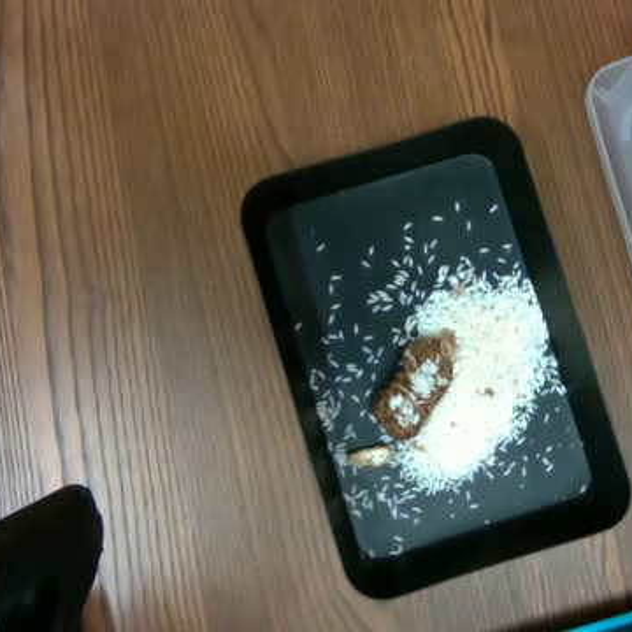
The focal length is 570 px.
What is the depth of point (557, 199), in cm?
40.4
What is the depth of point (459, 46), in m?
0.410
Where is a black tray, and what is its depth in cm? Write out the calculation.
Position in the image: (445, 183)
Endpoints: (371, 152), (497, 561)
Size in pixels = sqrt((497 - 371)^2 + (561 - 152)^2) = 428 px
Physical size: about 28.7 cm
Distance from the camera = focal length * physical size / size in pixels = 570 * 28.7 / 428 = 38.2 cm
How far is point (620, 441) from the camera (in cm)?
39.4
